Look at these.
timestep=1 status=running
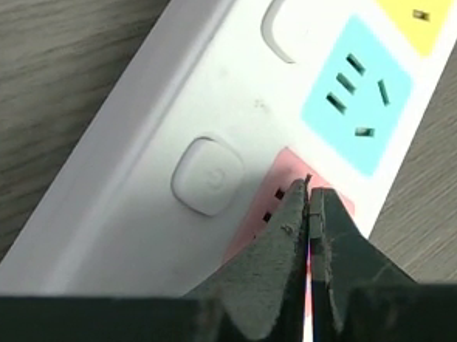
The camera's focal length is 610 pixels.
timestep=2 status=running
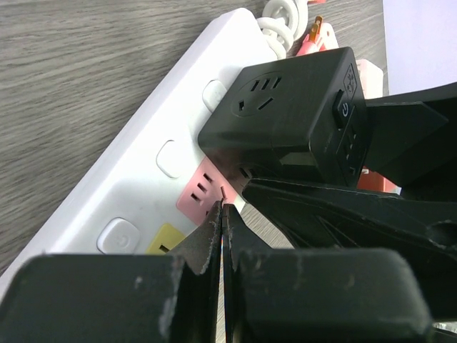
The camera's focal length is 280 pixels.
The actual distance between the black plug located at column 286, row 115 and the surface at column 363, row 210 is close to 2 inches.
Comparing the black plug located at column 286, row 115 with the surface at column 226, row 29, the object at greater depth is the surface at column 226, row 29.
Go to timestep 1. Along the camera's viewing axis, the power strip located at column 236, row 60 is 5 inches out.
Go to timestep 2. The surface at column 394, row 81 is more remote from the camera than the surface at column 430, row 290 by 16 inches.
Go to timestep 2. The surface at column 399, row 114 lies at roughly 6 inches from the camera.
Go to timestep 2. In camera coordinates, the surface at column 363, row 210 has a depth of 4 inches.
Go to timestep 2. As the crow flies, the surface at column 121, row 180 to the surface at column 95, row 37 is 3 inches.
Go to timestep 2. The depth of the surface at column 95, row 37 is 5 inches.
